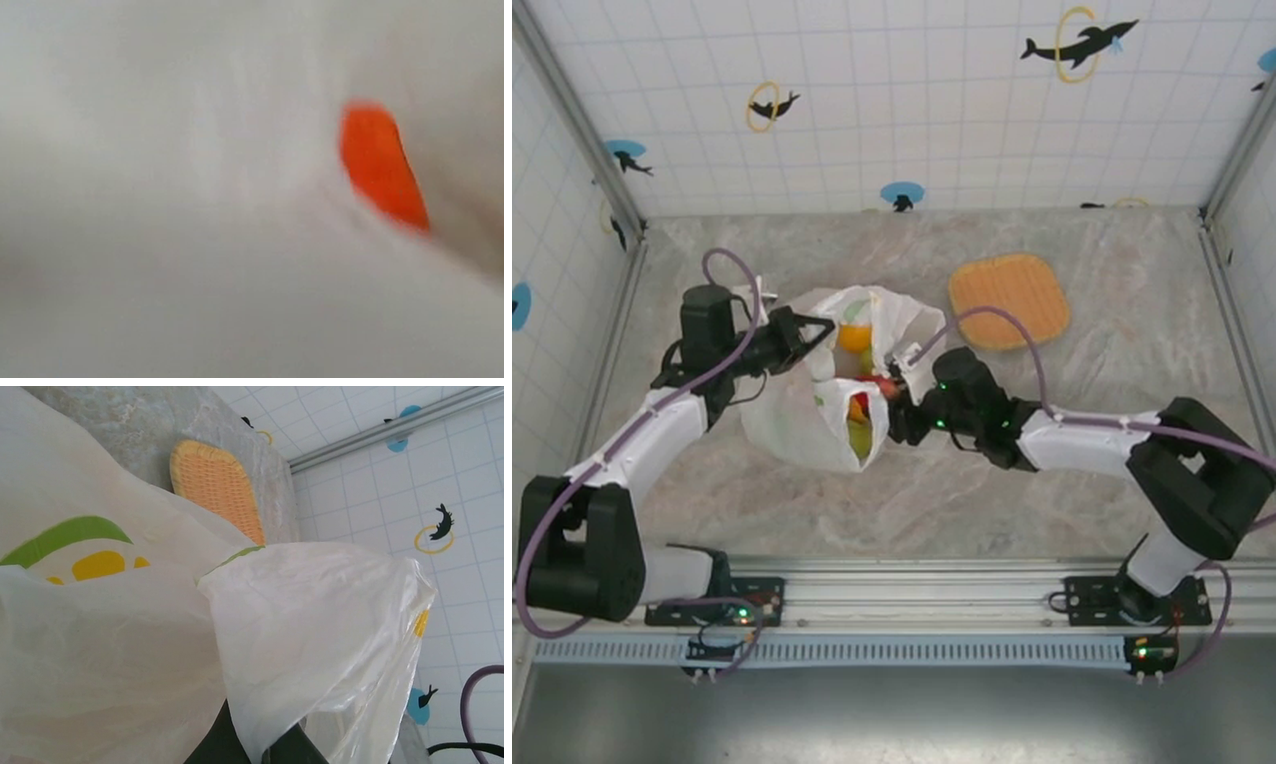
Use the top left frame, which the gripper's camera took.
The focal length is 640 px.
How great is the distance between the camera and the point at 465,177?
25.5 centimetres

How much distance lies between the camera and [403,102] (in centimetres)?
28.1

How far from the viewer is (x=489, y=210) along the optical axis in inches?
9.59

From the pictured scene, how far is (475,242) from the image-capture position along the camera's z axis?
23.7 centimetres

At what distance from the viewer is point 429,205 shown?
251 mm
